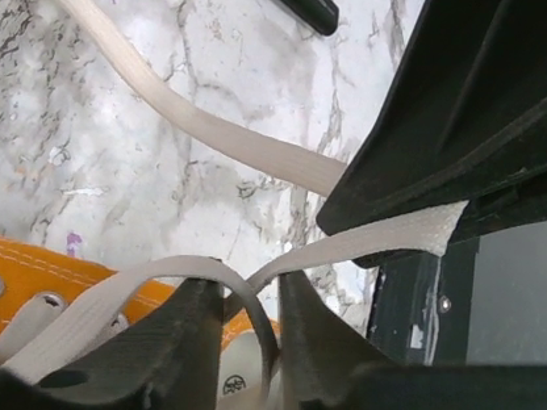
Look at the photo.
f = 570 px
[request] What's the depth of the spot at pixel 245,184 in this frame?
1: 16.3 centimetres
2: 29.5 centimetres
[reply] 2
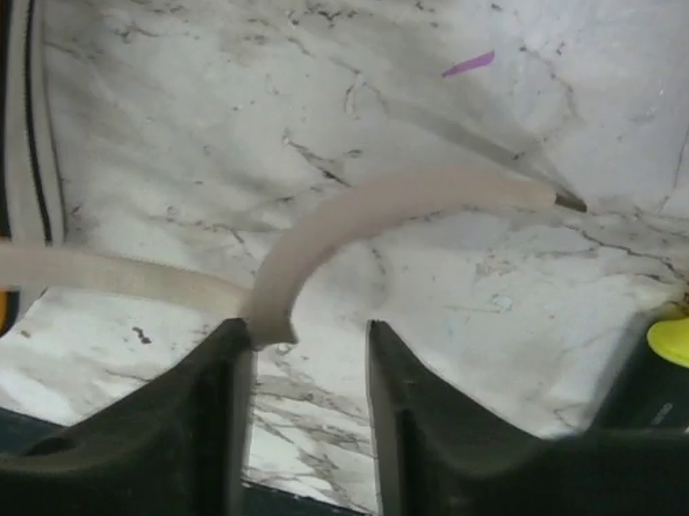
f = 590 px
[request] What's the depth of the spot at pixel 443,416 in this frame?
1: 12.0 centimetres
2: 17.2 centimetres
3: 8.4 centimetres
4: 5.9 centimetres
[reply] 3
